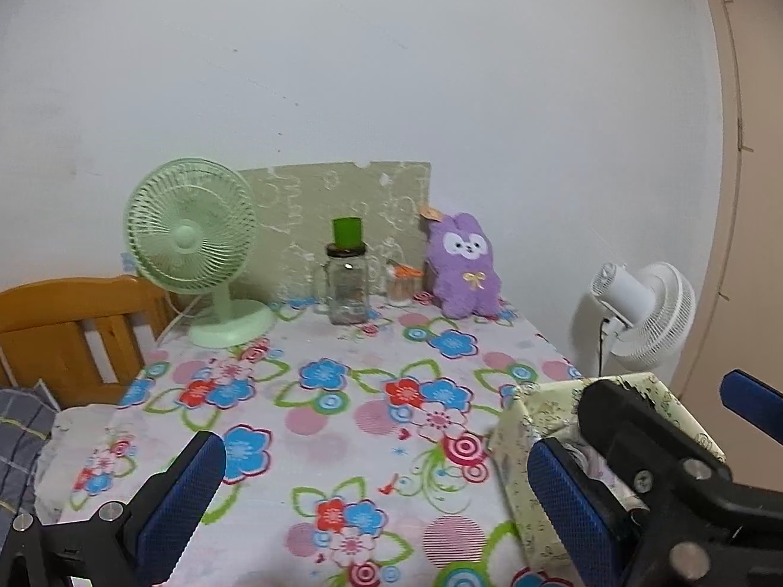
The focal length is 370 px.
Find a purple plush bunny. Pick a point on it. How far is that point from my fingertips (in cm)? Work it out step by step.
Where the fingertips would meet: pixel (373, 425), depth ≈ 13.1 cm
Purple plush bunny: pixel (462, 266), depth ≈ 66.1 cm
Forward = object depth - fingertip depth = 66.1 - 13.1 = 53.0 cm
Right of the fingertips ≈ 16.4 cm
Down from the fingertips ≈ -15.4 cm
Total distance = √(forward² + right² + down²) = √(53.0² + 16.4² + (-15.4)²) = 57.6 cm
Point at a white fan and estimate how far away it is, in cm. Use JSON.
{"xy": [646, 313], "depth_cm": 68.6}
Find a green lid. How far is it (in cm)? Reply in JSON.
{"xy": [348, 233], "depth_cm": 59.7}
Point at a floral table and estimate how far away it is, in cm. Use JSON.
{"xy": [346, 401], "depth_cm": 46.6}
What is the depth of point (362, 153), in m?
0.65
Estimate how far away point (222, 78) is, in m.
0.54
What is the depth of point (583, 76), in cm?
60.3
